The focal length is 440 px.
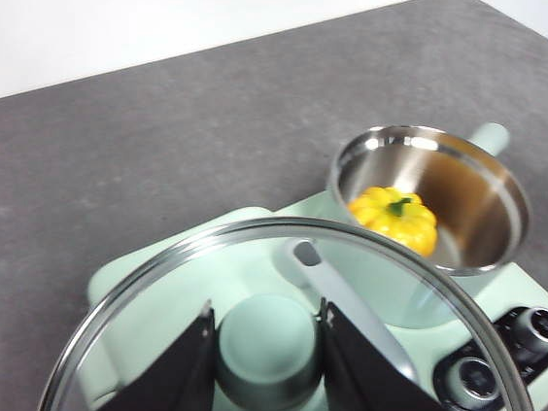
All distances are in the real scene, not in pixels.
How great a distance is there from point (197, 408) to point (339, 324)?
3.7cm

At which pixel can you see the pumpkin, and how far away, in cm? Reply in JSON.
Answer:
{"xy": [395, 218], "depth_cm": 37.4}

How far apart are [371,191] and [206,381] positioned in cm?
32.2

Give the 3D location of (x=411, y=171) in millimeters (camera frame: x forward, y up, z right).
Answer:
(417, 32, 129)

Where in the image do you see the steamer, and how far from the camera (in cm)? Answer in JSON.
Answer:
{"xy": [476, 189], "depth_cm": 40.1}

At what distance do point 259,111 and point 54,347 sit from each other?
39.3cm

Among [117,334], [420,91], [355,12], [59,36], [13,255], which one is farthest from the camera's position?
[355,12]

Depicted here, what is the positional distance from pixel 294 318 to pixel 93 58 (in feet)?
2.00

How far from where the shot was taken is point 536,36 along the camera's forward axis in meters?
0.86

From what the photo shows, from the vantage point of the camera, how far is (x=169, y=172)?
52.6cm

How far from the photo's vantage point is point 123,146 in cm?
54.7

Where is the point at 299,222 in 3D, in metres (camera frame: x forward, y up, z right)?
(0.197, -0.008, 0.012)

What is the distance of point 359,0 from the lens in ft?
2.76

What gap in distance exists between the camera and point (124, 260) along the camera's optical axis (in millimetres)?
340

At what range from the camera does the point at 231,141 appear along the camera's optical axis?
575mm

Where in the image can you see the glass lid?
(154, 302)

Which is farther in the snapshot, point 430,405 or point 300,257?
point 300,257

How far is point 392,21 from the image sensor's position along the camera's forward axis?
0.84 metres

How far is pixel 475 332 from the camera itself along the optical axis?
0.16 meters

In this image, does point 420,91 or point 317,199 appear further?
point 420,91
